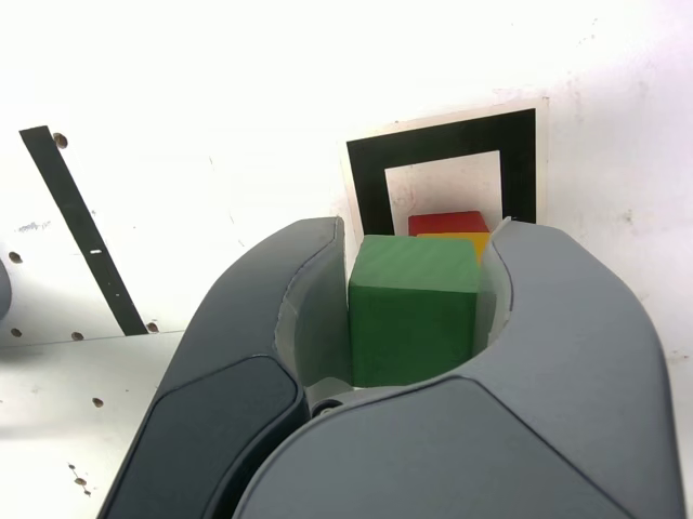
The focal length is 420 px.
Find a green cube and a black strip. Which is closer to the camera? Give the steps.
Green cube: pixel (414, 308), depth ≈ 11.1 cm
Black strip: pixel (81, 227), depth ≈ 27.2 cm
Comparison: 11.1 < 27.2
Closer to the camera: green cube
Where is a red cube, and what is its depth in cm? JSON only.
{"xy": [446, 223], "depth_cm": 22.9}
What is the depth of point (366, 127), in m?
0.225
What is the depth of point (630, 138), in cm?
21.3
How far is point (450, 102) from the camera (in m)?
0.215
